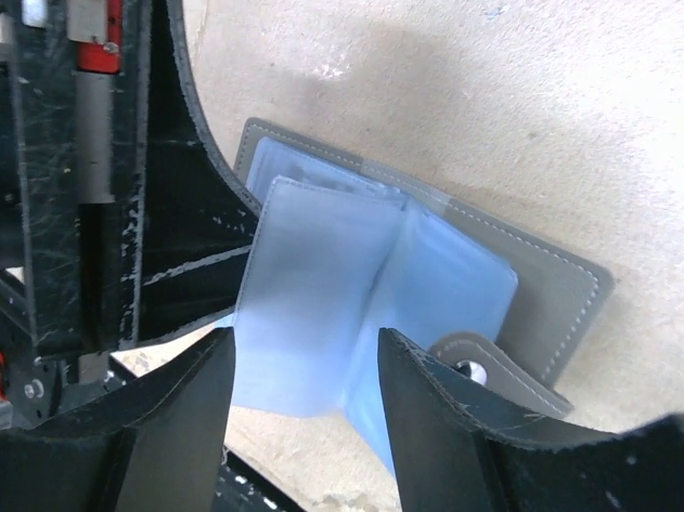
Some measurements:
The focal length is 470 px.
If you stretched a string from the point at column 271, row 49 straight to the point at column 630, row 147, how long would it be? 143 millimeters
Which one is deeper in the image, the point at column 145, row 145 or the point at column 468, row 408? The point at column 145, row 145
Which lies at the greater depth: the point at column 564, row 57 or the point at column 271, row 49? The point at column 271, row 49
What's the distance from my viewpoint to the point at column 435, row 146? 180 millimeters
